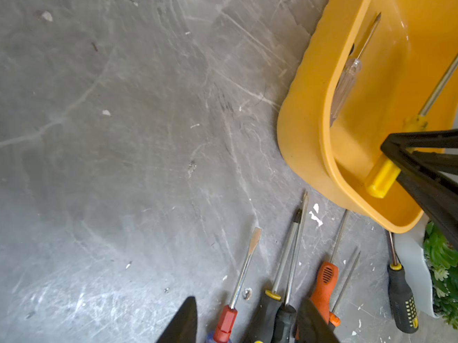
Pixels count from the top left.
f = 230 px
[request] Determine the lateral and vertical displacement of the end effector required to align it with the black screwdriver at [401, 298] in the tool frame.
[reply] Right: 21.0 cm / down: 18.7 cm.
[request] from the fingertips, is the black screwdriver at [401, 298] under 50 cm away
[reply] Yes.
